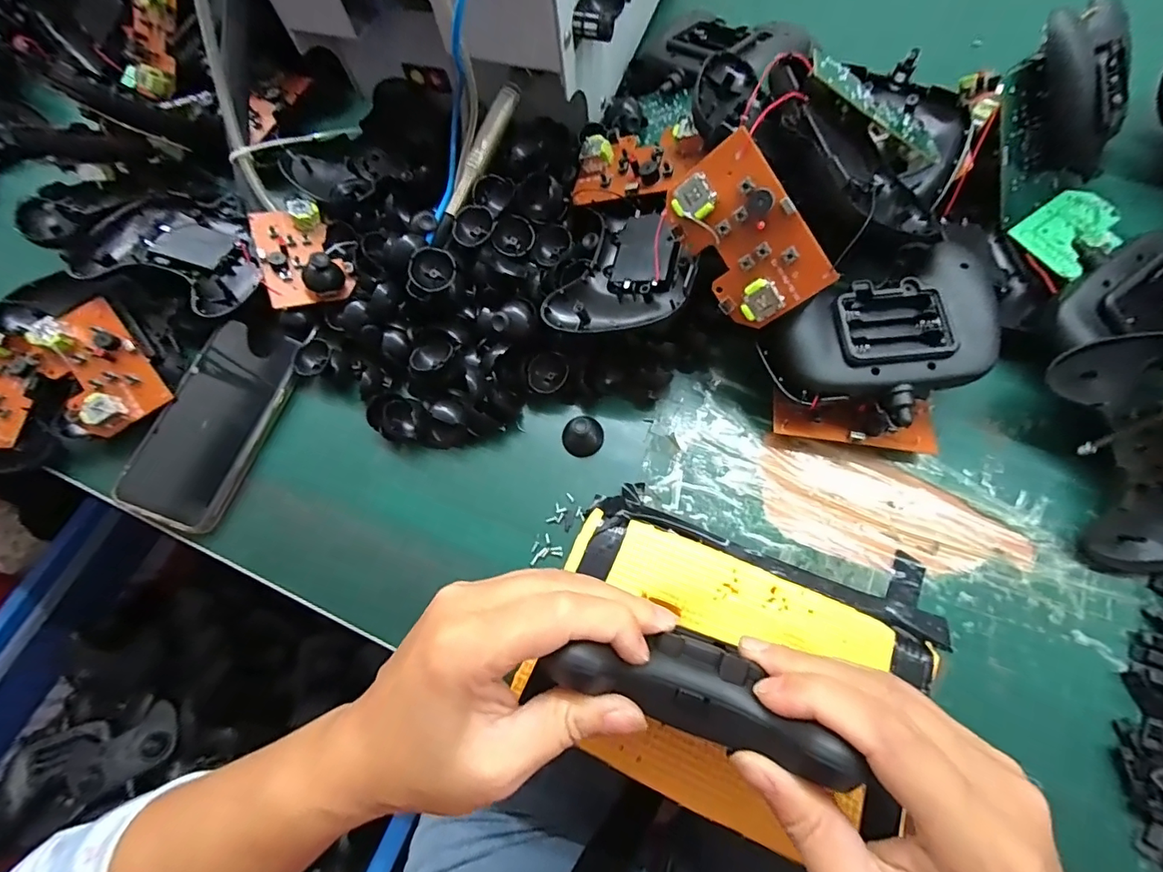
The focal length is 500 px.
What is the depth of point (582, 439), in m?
0.304
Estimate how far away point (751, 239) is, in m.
0.260
